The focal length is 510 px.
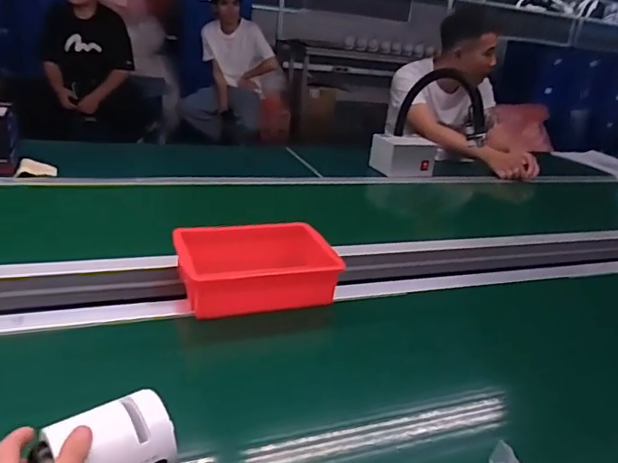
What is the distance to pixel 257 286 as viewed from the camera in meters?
0.75

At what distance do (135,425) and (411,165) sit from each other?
1221mm

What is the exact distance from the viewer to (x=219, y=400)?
1048 mm

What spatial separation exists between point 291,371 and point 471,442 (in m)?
0.53

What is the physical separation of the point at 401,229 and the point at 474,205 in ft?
1.18

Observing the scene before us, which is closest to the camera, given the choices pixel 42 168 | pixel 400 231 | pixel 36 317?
pixel 36 317

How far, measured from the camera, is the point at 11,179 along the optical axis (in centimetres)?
116.4

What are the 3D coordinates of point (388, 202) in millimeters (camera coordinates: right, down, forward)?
(316, -116, 2020)

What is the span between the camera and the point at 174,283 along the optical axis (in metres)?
0.86

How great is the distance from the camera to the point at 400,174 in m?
1.53

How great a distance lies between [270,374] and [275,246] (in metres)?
0.33

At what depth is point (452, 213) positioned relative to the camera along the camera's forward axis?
189.6cm

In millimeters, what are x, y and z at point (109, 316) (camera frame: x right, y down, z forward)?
(-291, 124, 748)

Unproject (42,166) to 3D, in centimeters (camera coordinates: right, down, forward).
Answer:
(-62.8, -15.2, 120.8)

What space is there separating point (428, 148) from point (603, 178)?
93.3 cm

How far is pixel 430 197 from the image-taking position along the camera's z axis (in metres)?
1.92

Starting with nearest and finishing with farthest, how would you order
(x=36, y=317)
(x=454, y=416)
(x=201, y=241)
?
(x=454, y=416), (x=36, y=317), (x=201, y=241)

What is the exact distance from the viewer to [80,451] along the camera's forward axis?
40.4cm

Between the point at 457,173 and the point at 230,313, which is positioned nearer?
the point at 230,313

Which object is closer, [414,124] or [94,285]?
[94,285]

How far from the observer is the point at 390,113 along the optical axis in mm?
1992

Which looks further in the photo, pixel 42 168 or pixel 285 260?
pixel 42 168

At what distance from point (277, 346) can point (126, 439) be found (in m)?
0.62
